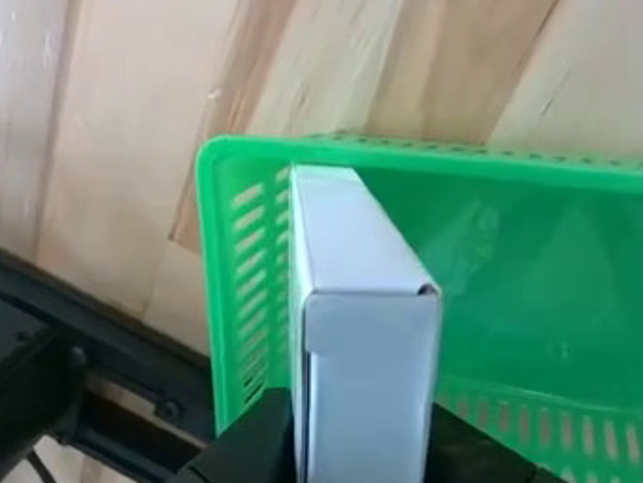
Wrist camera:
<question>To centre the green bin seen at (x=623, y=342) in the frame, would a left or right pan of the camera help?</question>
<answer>Right</answer>
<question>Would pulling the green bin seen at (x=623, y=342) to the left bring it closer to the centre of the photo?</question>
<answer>Yes</answer>
